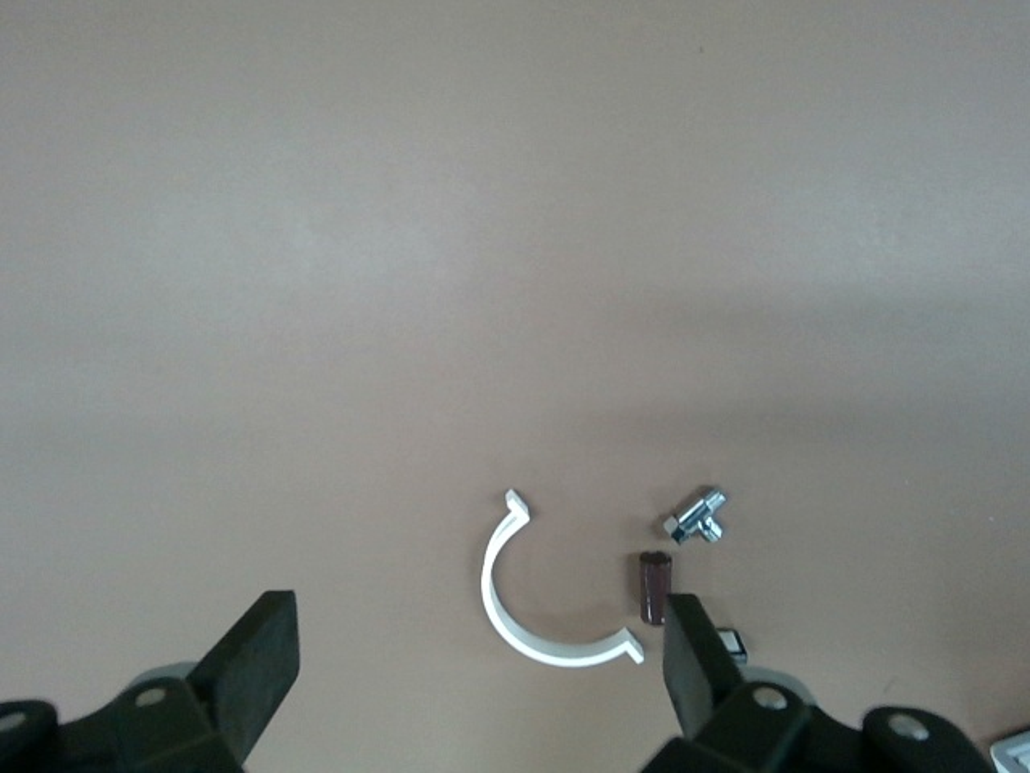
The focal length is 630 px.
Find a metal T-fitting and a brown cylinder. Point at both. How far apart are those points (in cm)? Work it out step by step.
Metal T-fitting: pixel (692, 519), depth ≈ 55.3 cm
Brown cylinder: pixel (655, 564), depth ≈ 55.6 cm
Offset in the image plane ≈ 5.2 cm
Depth offset = 55.6 - 55.3 = 0.3 cm
Straight-line distance = √(offset in the image plane² + depth offset²) = √(5.2² + 0.3²) = 5.2 cm
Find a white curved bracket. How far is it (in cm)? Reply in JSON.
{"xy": [570, 656], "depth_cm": 58.5}
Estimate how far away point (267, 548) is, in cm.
59.1
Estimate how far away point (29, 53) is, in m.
0.52
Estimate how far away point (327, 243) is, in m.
0.54
